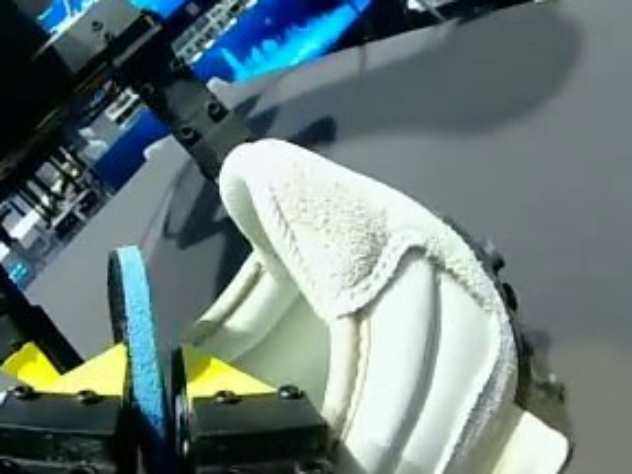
**Question:** Taking the surface at (93, 71) as the reference, how far behind it is the surface at (257, 84) in depth (cm)? No need to be exact.
**Answer:** Around 54 cm.

**Question:** What distance separates the surface at (187, 36) from the surface at (328, 47) (cm)? No need to be exact.
**Answer:** Around 78 cm.

**Question:** Quick one: depth of the surface at (71, 472) (cm)? No need to be exact.
**Answer:** Around 6 cm.

**Question:** Given 20 cm, is the surface at (376, 356) nearer the camera than that? Yes or no?
**Answer:** Yes.

